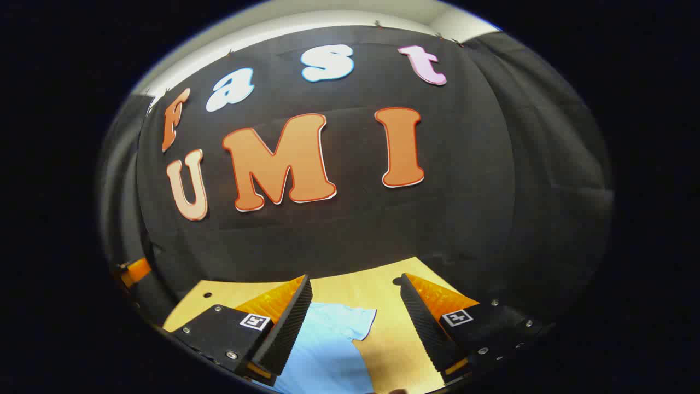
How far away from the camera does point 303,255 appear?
24.45 inches

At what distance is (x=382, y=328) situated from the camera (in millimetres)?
344

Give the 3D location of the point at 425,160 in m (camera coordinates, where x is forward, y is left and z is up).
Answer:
(0.582, -0.271, 0.168)

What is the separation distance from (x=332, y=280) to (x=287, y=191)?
17.09 inches

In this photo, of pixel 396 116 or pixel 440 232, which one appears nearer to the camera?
pixel 396 116

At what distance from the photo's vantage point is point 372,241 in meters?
0.645

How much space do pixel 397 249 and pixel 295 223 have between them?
0.418 meters

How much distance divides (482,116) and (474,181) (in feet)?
1.048

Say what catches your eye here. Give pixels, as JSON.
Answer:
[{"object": "shirt", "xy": [328, 345]}]

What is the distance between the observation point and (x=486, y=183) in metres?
0.528

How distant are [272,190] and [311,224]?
0.186 metres

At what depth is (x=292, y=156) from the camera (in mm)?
513

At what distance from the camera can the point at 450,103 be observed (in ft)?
1.730

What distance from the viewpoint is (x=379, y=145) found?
1.787 feet

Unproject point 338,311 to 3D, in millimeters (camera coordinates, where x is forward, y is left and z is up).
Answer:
(441, 40, -385)

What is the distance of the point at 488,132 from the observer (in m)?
0.478

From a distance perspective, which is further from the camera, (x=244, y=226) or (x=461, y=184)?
(x=461, y=184)

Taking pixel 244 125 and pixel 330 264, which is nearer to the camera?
pixel 244 125
